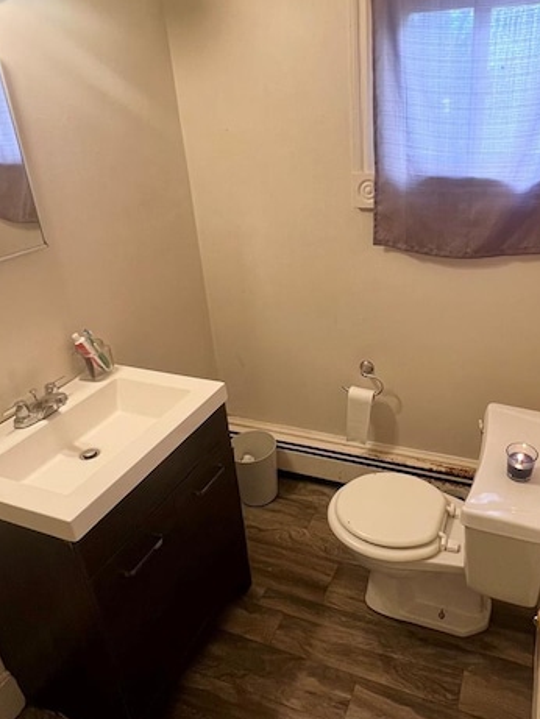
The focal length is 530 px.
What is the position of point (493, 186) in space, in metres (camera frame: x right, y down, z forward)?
(0.72, -0.56, 1.61)

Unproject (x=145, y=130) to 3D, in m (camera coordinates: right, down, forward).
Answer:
(-0.42, -0.81, 1.92)

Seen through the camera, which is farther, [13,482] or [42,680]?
[42,680]

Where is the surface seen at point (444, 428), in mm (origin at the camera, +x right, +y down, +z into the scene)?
(726, 281, 2114)

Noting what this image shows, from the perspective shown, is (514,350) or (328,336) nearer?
(514,350)

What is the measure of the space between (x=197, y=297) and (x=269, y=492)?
0.91m

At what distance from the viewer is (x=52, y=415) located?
5.16ft

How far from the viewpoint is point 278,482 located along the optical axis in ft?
8.17

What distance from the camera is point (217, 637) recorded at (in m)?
1.82

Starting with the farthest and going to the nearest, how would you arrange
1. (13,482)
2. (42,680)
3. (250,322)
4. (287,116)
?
(250,322)
(287,116)
(42,680)
(13,482)

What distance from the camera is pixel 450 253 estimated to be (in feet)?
5.76

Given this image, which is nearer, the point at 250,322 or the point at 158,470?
the point at 158,470

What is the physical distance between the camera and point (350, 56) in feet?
5.51

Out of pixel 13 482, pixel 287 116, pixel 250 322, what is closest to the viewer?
pixel 13 482

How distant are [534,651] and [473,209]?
4.68ft

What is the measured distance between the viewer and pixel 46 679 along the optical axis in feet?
5.13

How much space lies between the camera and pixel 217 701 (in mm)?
1638

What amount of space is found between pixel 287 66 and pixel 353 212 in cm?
53

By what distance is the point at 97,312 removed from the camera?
1.82 m

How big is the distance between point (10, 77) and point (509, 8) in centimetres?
136

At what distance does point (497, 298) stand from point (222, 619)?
147 centimetres

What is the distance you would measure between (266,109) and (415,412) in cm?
130

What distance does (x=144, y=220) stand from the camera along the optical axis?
6.48 feet
